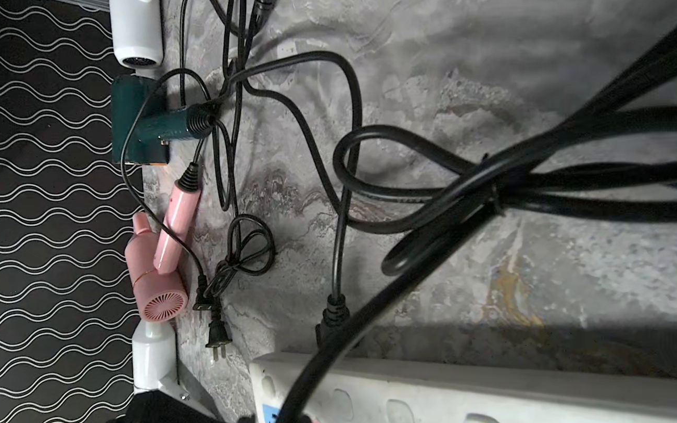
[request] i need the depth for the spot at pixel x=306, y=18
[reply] Somewhere near 0.260 meters.
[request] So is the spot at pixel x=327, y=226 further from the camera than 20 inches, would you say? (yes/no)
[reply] No.
